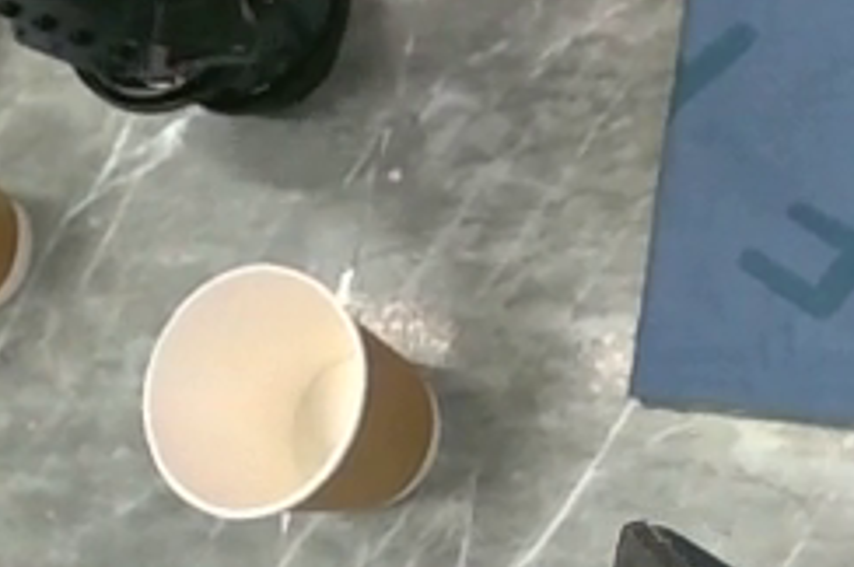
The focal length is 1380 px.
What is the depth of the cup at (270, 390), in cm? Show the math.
Actual size ≈ 10.2 cm
Opposite edges: (146, 401), (425, 378)
Size in pixels = sqrt((425 - 146)^2 + (401 - 378)^2) = 280 px
Distance from the camera = focal length * actual size / size in pixels = 1380 * 10.2 / 280 = 50.3 cm
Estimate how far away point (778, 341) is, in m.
0.463
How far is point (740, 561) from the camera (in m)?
0.465
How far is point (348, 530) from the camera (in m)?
0.547
